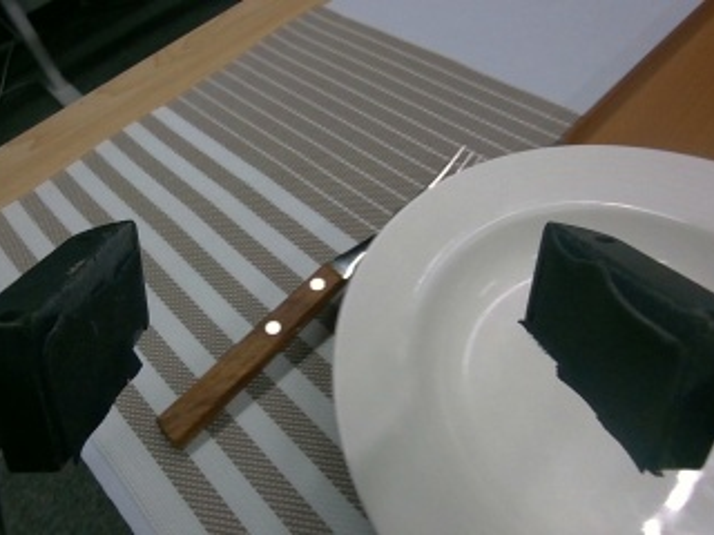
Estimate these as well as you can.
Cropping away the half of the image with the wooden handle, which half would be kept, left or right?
right

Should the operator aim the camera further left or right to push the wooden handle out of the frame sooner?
right

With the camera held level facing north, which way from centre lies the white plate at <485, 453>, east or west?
east

